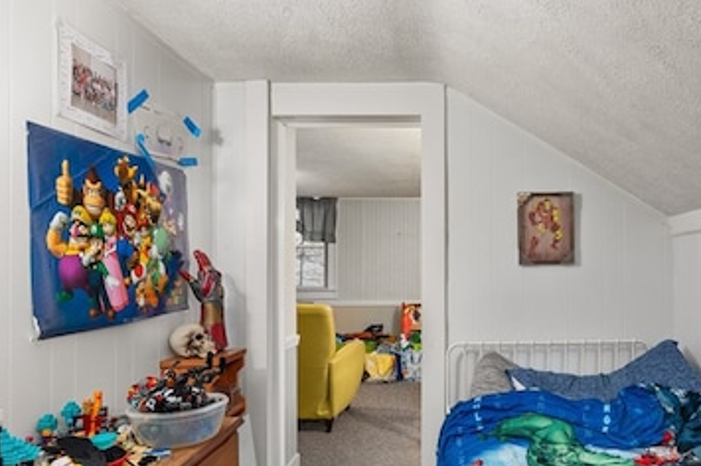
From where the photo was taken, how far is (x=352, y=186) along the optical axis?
6766 mm

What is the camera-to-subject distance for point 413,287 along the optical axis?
23.9ft

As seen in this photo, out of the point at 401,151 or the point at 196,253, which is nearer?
the point at 196,253

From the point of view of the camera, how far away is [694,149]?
2.02m

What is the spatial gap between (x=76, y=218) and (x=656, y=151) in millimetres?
2146

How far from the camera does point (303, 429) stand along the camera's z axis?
464 centimetres

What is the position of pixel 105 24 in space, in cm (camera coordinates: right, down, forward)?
(-82, -71, 215)

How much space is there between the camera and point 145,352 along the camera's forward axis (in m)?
2.32

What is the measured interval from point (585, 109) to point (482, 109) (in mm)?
807

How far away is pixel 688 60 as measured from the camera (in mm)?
1508

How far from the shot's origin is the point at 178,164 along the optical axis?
2632 millimetres

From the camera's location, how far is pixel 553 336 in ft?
9.55

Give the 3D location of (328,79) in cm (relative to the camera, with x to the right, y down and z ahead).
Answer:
(-9, -78, 302)

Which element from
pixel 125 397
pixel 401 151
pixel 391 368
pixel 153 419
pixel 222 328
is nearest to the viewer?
pixel 153 419

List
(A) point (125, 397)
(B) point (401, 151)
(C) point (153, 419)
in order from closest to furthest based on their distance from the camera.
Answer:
(C) point (153, 419)
(A) point (125, 397)
(B) point (401, 151)

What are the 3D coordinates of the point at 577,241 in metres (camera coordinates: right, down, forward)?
(1.25, 0.05, 2.94)

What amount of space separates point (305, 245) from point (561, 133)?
5.19 metres

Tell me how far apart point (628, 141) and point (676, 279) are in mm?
1043

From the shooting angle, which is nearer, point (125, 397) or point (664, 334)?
point (125, 397)

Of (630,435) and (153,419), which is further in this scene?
(630,435)

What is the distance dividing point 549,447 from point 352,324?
508cm

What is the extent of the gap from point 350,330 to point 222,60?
4.87 meters

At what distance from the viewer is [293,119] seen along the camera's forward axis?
3168 millimetres
